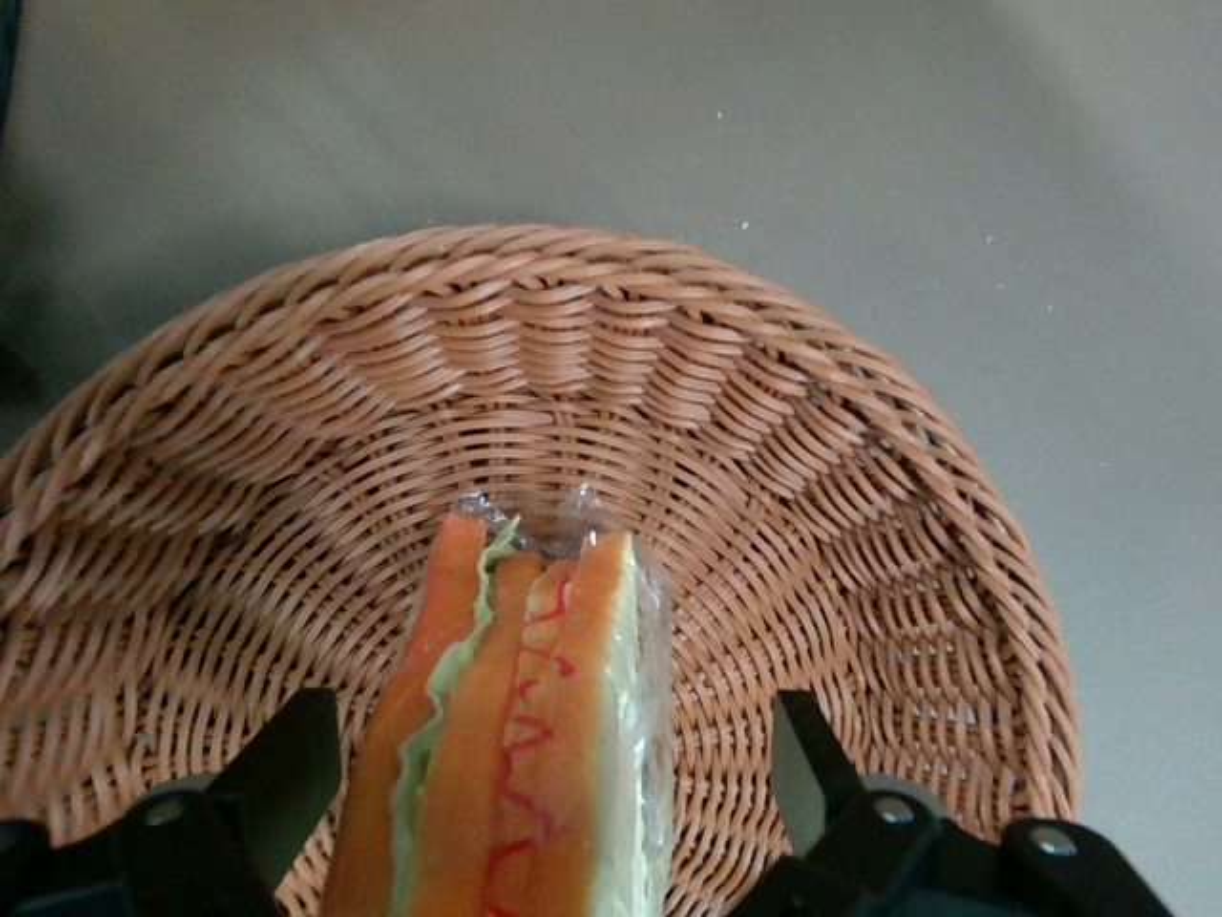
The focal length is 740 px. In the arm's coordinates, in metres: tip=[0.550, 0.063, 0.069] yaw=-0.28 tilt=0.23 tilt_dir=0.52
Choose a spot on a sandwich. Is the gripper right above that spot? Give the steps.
Sandwich: at (526, 747)
Going straight down, the gripper lands at: (561, 705)
Gap right in the picture ≈ -0.009 m
Gap up in the picture ≈ 0.003 m
Picture right, in the arm's axes = (cos(yaw), sin(yaw)) = (cos(-0.28), sin(-0.28)) = (0.961, -0.276)
Picture up, in the arm's axes = (-sin(yaw), cos(yaw)) = (0.276, 0.961)
Move = gap right · picture right + gap up · picture up = -0.009 · (0.961, -0.276) + 0.003 · (0.276, 0.961) = (-0.008, 0.005) m
New position = tip + move = (0.550, 0.063) + (-0.008, 0.005) = (0.542, 0.068) m
Length of the move = √((-0.008)² + 0.005²) = 0.009 m
Lined up (within 0.02 m)? 0.009 < 0.02, so yes
